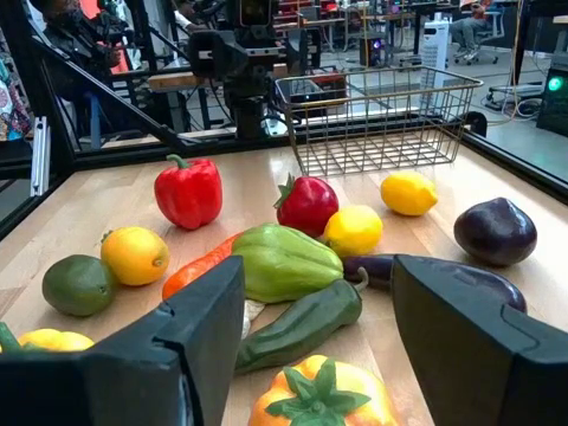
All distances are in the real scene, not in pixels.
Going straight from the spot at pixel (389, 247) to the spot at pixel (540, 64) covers 4917 millimetres.
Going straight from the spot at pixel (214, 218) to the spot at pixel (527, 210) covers 379 millimetres.
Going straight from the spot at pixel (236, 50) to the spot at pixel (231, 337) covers 465 millimetres.
